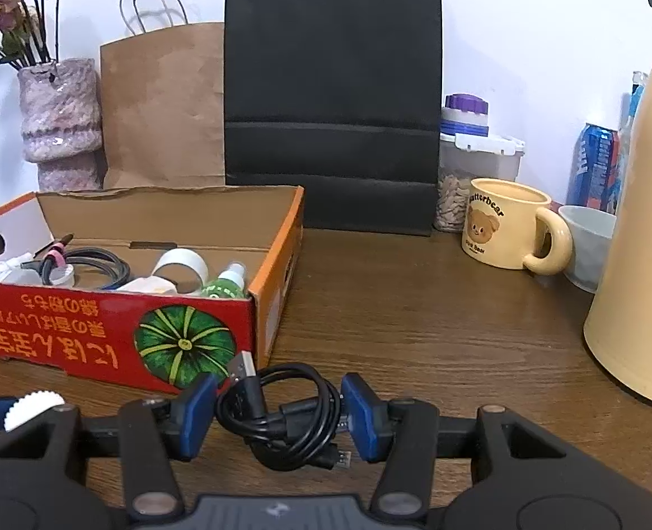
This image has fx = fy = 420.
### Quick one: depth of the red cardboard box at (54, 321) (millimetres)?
approximately 207 mm

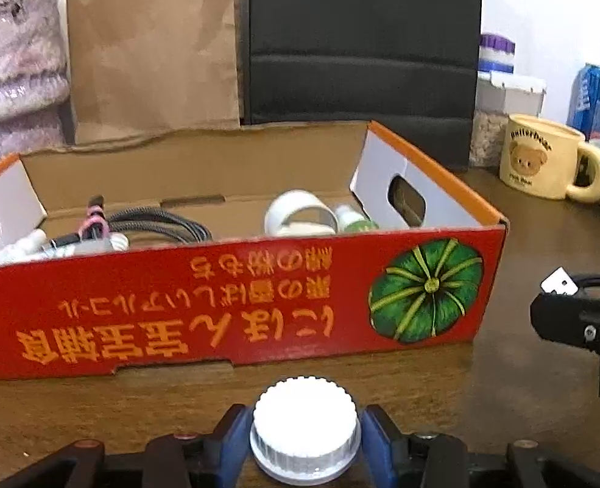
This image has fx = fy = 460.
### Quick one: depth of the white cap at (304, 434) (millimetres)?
approximately 137 mm

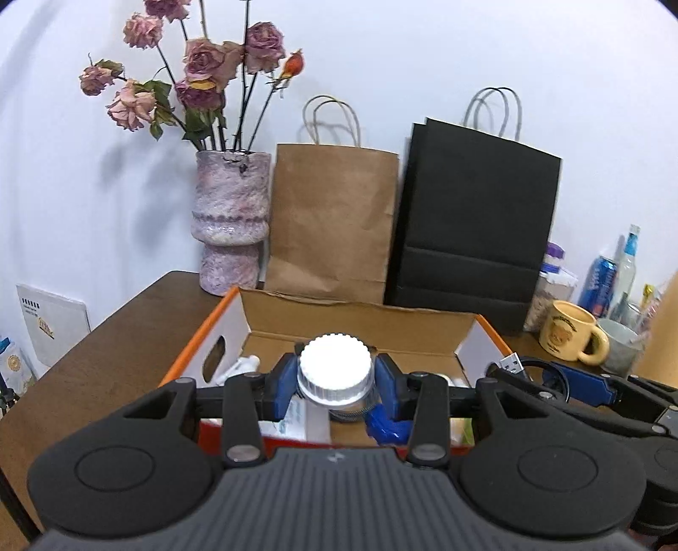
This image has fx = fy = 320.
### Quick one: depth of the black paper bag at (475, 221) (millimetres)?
approximately 450 mm

